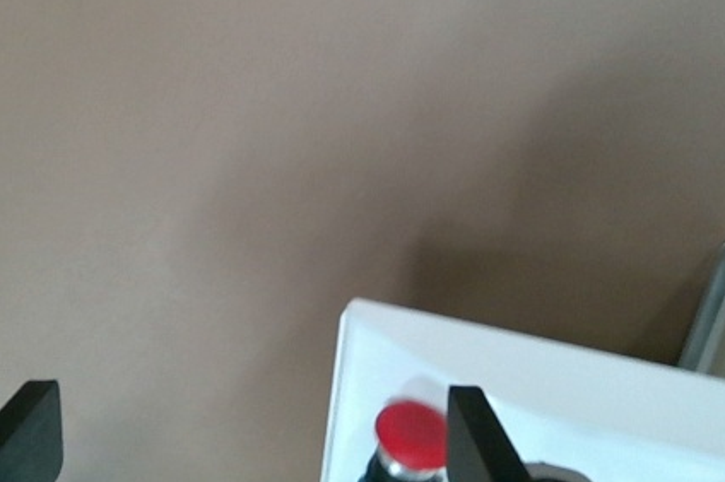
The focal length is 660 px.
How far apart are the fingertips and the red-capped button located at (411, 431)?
approx 173 mm

